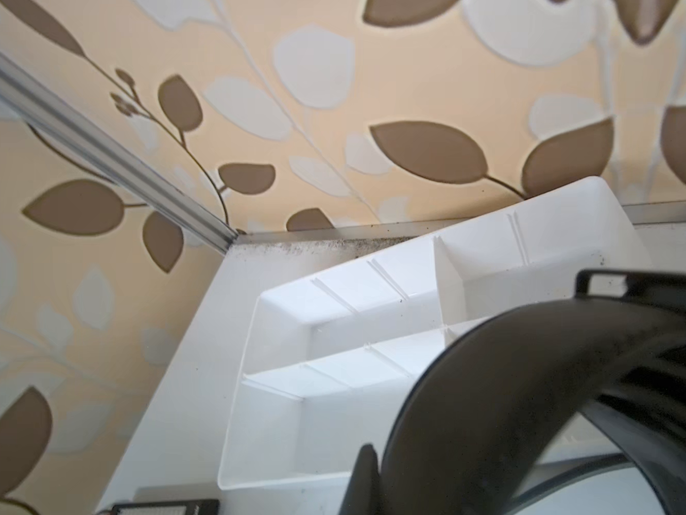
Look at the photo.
### Could you tell me how far apart the spot at [230, 13] and the spot at [315, 446] really are? Report lengths in inches. Answer in JSON.
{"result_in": 13.8}

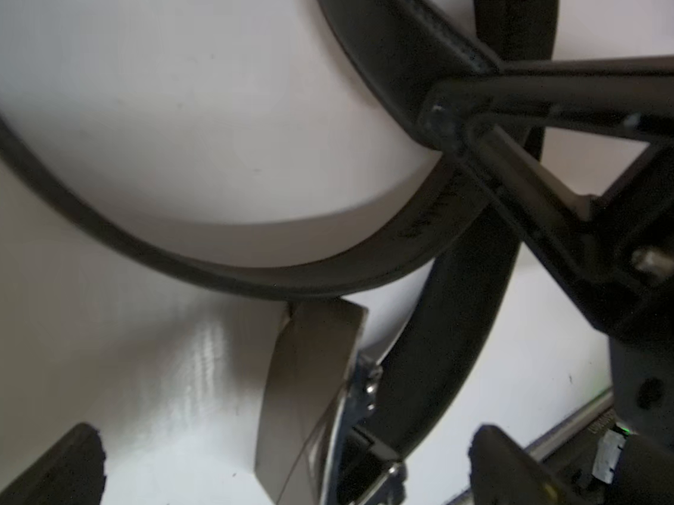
### Could you tell me how far apart the spot at [428, 394] and the spot at [269, 214] really are? Report lengths in inches. Answer in JSON.
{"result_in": 3.8}

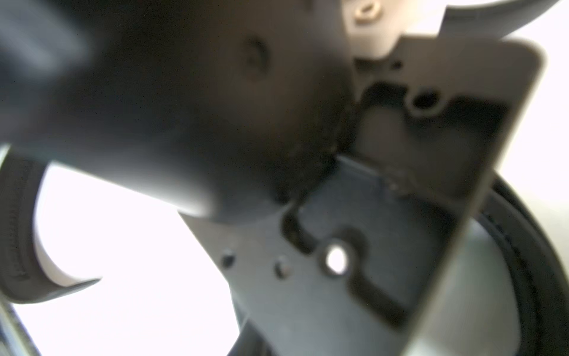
### Could you tell me how far apart the spot at [113, 238] and the spot at [159, 299] really are? Report lengths in inches. Answer in JSON.
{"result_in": 3.1}

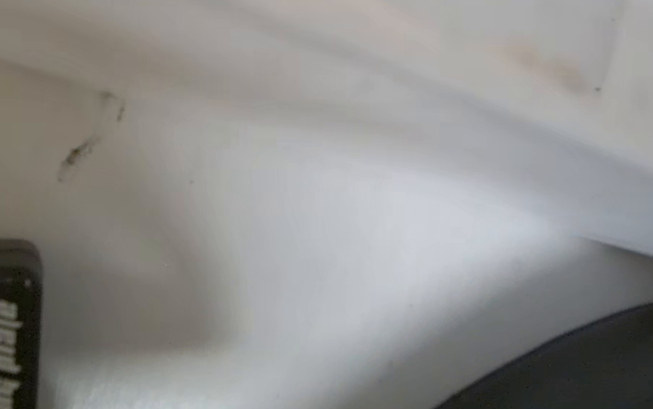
### Could you tell me how far apart the spot at [166, 145] and the spot at [230, 296] really are? Report lengths in inches. Answer in JSON.
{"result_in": 1.5}

